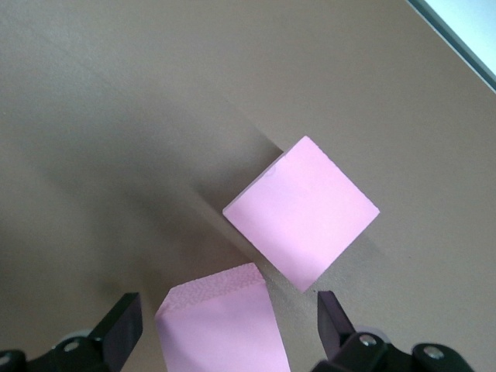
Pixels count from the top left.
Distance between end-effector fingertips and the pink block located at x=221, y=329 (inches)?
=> 0.8 in
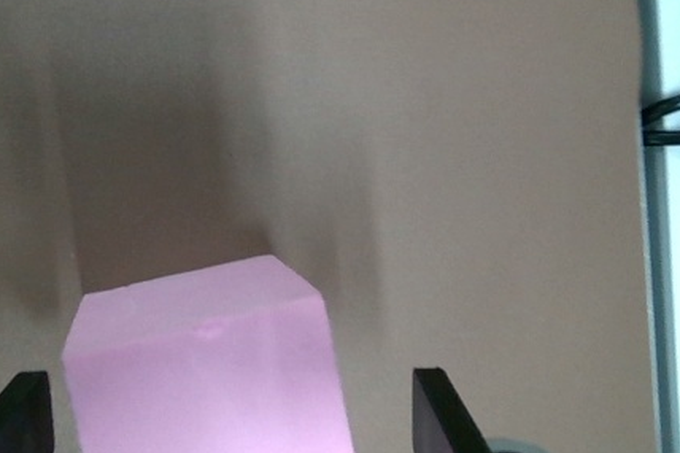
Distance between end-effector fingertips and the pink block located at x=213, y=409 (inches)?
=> 1.0 in
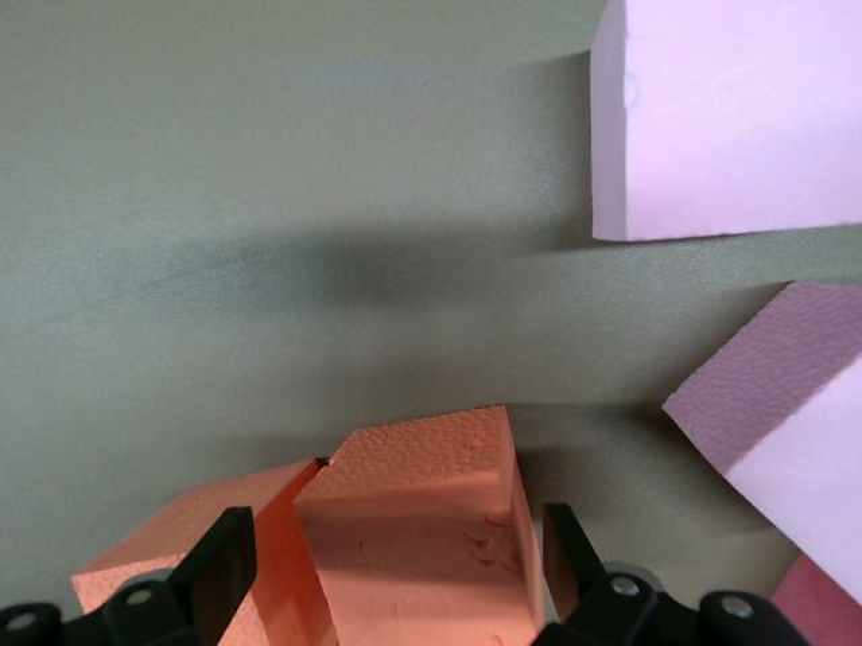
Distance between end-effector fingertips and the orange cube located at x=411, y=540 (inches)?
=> 0.9 in
